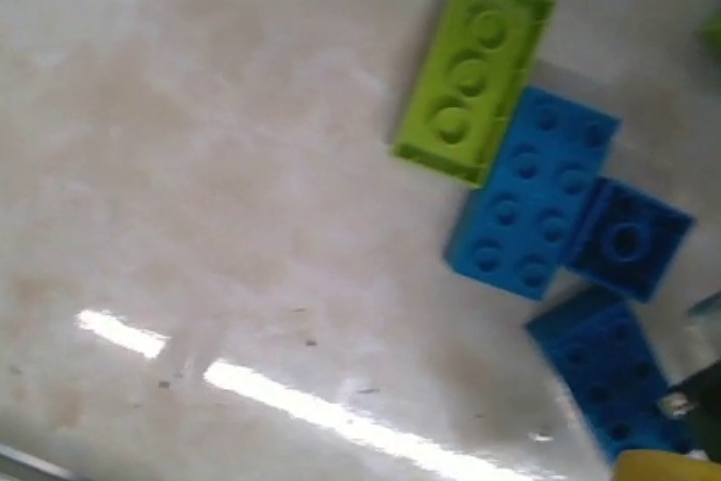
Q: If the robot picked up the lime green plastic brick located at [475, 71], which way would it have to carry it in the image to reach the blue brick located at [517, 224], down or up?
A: down
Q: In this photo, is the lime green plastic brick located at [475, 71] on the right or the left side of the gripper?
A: right
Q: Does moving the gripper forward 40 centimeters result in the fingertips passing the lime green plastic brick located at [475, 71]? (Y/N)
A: Y
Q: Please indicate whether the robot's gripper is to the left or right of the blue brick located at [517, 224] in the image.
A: left
